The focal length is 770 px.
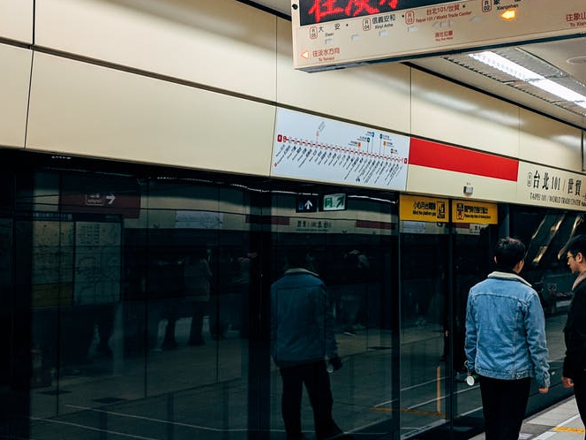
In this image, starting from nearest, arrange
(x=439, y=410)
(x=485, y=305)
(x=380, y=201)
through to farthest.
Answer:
1. (x=485, y=305)
2. (x=380, y=201)
3. (x=439, y=410)

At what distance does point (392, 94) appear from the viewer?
16.8 ft

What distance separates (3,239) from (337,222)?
2.17 metres

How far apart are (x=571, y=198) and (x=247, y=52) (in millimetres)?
5095

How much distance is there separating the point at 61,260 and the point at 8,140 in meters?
0.55

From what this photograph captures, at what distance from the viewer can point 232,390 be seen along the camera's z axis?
4023 mm

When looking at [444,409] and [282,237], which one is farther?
[444,409]

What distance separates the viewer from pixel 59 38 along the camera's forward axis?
3.09m

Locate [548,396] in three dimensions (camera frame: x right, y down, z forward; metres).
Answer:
(2.49, 1.72, 7.32)

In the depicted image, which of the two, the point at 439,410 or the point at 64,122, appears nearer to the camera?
the point at 64,122

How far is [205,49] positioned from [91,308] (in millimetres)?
1311

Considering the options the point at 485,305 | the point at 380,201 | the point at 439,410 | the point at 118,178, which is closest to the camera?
the point at 118,178

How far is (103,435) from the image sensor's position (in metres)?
3.39

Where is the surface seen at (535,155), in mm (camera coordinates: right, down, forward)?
(2322, -614, 7184)

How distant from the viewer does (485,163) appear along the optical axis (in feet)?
20.7

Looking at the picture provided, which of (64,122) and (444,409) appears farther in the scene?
(444,409)

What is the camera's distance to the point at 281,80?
4.16 meters

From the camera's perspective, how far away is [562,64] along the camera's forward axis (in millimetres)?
5417

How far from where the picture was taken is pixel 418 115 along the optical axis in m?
5.43

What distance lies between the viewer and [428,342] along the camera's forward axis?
19.7ft

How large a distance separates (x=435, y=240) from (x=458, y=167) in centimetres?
61

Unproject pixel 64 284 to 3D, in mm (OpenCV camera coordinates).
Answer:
(-922, 260, 3242)

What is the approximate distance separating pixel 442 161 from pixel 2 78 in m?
3.54
